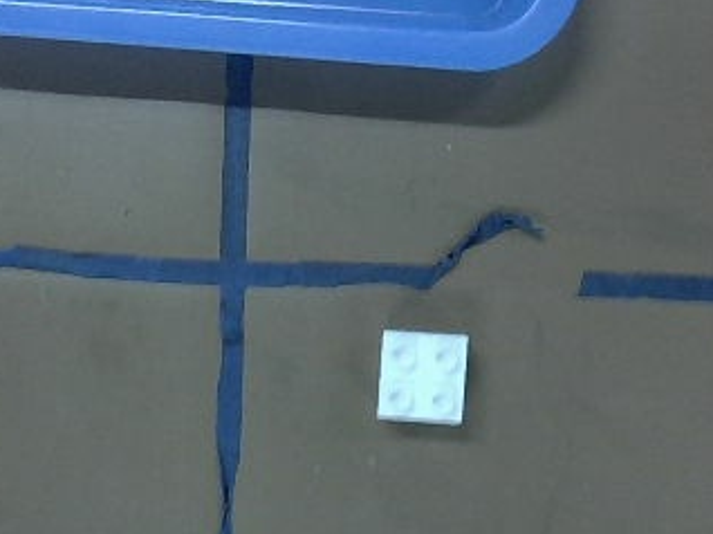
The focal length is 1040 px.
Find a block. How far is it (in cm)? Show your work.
Pixel: (424, 362)
Edges: (419, 423), (425, 334)
Span in pixels = sqrt((425 - 419)^2 + (423 - 334)^2) = 89 px
Actual span ≈ 3.3 cm
Depth = focal length * actual span / span in pixels = 1040 * 3.3 / 89 = 38.6 cm
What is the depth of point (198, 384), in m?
0.410
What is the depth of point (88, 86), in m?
0.407
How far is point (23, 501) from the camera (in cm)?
41.6
